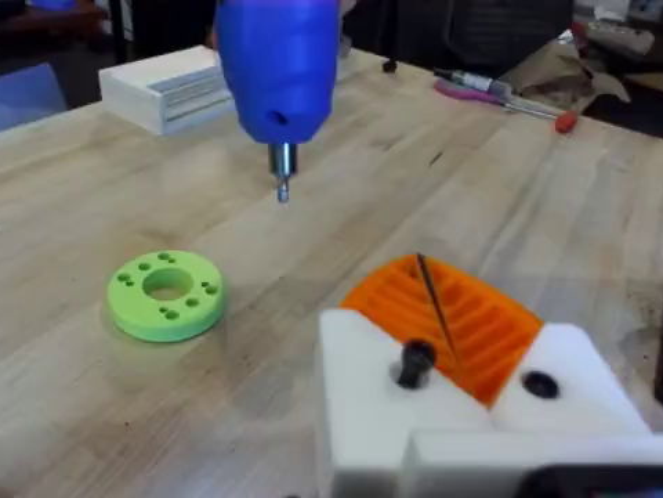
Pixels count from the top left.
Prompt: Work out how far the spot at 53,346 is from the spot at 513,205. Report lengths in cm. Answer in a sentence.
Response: The actual distance between the spot at 53,346 and the spot at 513,205 is close to 48.8 centimetres.

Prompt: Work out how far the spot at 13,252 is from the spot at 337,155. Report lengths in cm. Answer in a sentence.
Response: The actual distance between the spot at 13,252 and the spot at 337,155 is close to 37.6 centimetres.

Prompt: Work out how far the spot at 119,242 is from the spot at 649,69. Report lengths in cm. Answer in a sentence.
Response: The actual distance between the spot at 119,242 and the spot at 649,69 is close to 156.0 centimetres.

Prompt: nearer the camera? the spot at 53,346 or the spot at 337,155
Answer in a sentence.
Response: Comparing the spot at 53,346 and the spot at 337,155, the smaller distance from the camera belongs to the spot at 53,346.

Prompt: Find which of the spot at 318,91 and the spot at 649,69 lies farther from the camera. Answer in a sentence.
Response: Looking at the spot at 318,91 and the spot at 649,69, the one further back is the spot at 649,69.

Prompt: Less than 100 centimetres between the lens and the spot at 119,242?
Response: Yes.

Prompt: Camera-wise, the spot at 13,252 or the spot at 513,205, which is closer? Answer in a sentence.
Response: Between the spot at 13,252 and the spot at 513,205, the one that comes first in depth is the spot at 13,252.

